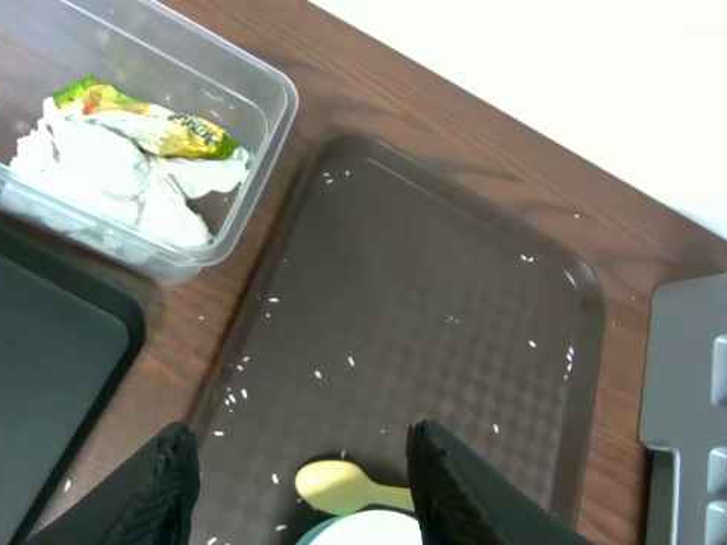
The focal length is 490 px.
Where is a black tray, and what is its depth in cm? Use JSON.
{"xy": [421, 315], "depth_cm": 39.1}
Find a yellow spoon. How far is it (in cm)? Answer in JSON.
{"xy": [336, 489], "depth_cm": 33.1}
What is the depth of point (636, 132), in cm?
45.6
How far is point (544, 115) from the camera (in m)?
0.47
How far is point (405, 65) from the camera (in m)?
0.46
